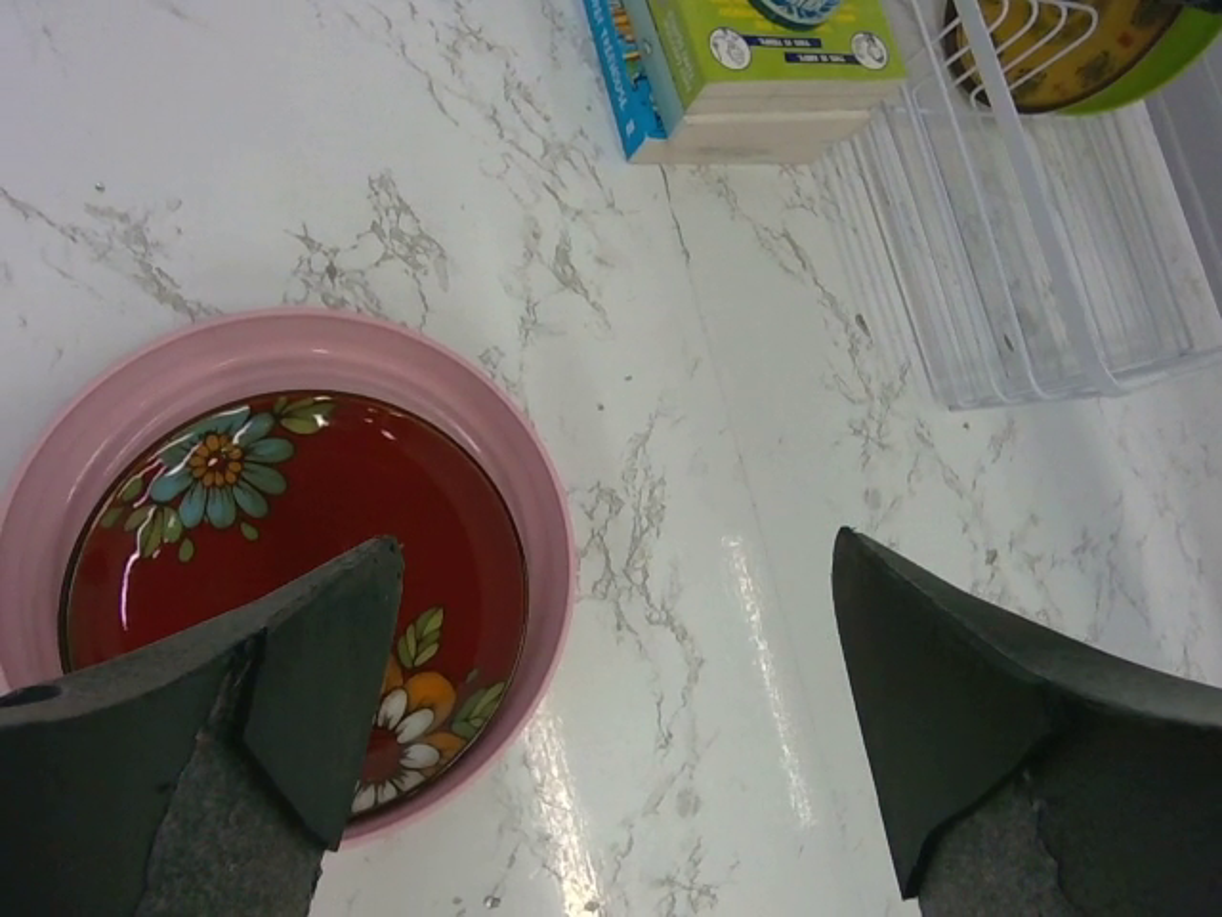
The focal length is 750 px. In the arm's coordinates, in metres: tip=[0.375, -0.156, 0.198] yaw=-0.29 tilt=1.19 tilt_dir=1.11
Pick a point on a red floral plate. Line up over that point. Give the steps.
Red floral plate: at (325, 514)
Going straight down, the gripper lands at: (451, 617)
Offset right in the image ≈ -0.052 m
Offset up in the image ≈ 0.038 m
Image right, in the arm's axes = (cos(yaw), sin(yaw)) = (cos(-0.29), sin(-0.29)) = (0.958, -0.286)
Image up, in the arm's axes = (-sin(yaw), cos(yaw)) = (0.286, 0.958)
Move = offset right * image right + offset up * image up = -0.052 * (0.958, -0.286) + 0.038 * (0.286, 0.958) = (-0.039, 0.051) m
New position = tip + move = (0.375, -0.156) + (-0.039, 0.051) = (0.336, -0.105) m
Length of the move = sqrt((-0.039)^2 + 0.051^2) = 0.064 m
Lined up already (within 0.02 m)? 0.064 >= 0.02, so no
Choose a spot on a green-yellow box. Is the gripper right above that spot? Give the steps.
Green-yellow box: at (764, 58)
Going straight down, the gripper lands at: (451, 617)
Offset right in the image ≈ 0.123 m
Offset up in the image ≈ 0.267 m
Image right, in the arm's axes = (cos(yaw), sin(yaw)) = (cos(-0.29), sin(-0.29)) = (0.958, -0.286)
Image up, in the arm's axes = (-sin(yaw), cos(yaw)) = (0.286, 0.958)
Move = offset right * image right + offset up * image up = 0.123 * (0.958, -0.286) + 0.267 * (0.286, 0.958) = (0.194, 0.221) m
New position = tip + move = (0.375, -0.156) + (0.194, 0.221) = (0.569, 0.065) m
Length of the move = sqrt(0.194^2 + 0.221^2) = 0.294 m
Lined up (within 0.02 m)? 0.294 >= 0.02, so no
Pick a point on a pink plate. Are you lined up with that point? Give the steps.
Pink plate: at (287, 354)
Going straight down, the gripper lands at: (451, 617)
Offset right in the image ≈ -0.072 m
Offset up in the image ≈ 0.099 m
Image right, in the arm's axes = (cos(yaw), sin(yaw)) = (cos(-0.29), sin(-0.29)) = (0.958, -0.286)
Image up, in the arm's axes = (-sin(yaw), cos(yaw)) = (0.286, 0.958)
Move = offset right * image right + offset up * image up = -0.072 * (0.958, -0.286) + 0.099 * (0.286, 0.958) = (-0.041, 0.115) m
New position = tip + move = (0.375, -0.156) + (-0.041, 0.115) = (0.334, -0.041) m
Length of the move = sqrt((-0.041)^2 + 0.115^2) = 0.122 m
Lined up (within 0.02 m)? 0.122 >= 0.02, so no
